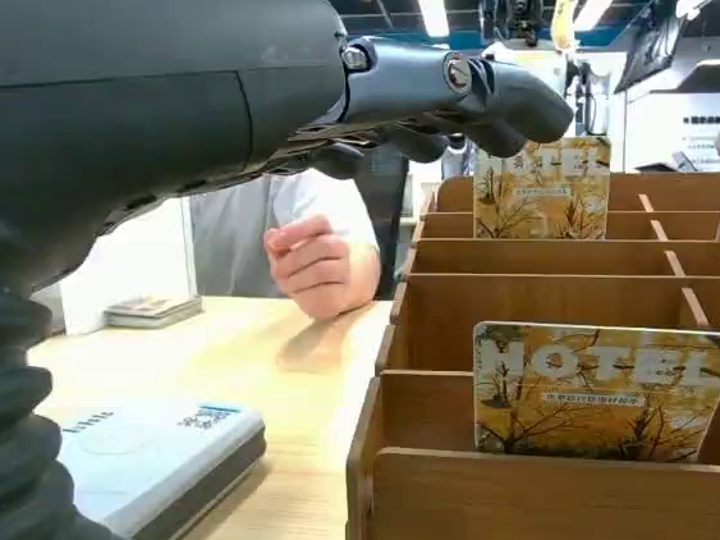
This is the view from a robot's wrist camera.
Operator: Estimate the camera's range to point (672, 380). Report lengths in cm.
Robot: 9.1 centimetres
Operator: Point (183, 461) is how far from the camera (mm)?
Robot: 186 millimetres
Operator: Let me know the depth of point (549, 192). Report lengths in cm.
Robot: 17.7 centimetres
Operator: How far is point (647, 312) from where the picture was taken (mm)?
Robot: 149 millimetres
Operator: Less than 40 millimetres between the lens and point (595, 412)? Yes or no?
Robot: No
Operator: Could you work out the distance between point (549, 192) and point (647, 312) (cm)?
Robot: 5.1 centimetres
